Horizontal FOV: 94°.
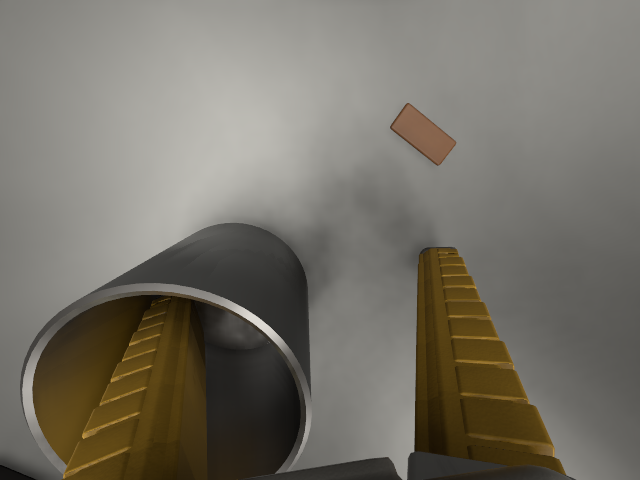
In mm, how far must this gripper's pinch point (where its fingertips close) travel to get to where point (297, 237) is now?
34

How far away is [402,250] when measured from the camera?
0.602 feet

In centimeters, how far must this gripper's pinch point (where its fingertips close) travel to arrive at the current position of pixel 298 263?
1.7

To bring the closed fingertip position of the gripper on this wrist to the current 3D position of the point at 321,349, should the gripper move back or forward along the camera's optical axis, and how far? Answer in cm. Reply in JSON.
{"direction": "forward", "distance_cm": 3.4}

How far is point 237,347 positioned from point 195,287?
12.1cm

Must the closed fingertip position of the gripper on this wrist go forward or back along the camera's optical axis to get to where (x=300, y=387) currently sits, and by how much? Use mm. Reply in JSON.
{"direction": "back", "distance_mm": 73}

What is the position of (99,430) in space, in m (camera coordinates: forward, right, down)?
(0.074, -0.054, 0.047)

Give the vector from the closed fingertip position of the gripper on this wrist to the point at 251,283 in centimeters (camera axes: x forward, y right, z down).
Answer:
(-6.3, -1.7, -1.4)

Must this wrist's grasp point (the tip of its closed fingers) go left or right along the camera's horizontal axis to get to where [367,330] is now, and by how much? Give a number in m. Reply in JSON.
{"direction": "right", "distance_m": 0.038}

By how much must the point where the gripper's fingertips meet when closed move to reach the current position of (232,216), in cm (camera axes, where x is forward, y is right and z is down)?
(0.9, -4.5, -4.2)

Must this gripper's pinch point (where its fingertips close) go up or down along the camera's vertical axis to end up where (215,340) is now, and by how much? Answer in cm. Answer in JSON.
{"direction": "down", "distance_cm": 3.5}

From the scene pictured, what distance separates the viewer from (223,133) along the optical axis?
0.163 m

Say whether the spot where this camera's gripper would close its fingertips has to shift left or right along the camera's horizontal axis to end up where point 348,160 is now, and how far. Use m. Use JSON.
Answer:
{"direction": "right", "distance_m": 0.022}

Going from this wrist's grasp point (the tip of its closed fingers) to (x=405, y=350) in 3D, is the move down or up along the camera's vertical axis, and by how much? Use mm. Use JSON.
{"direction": "down", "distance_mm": 46}

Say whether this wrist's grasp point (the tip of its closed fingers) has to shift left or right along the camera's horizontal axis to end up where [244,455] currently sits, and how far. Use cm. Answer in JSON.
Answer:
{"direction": "left", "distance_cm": 2.4}

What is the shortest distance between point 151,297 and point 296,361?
0.106 m

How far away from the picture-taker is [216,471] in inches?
4.64

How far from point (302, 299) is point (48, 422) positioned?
0.096m

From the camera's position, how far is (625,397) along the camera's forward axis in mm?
218

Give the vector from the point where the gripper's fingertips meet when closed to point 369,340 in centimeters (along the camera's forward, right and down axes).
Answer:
(3.3, 3.9, 3.8)
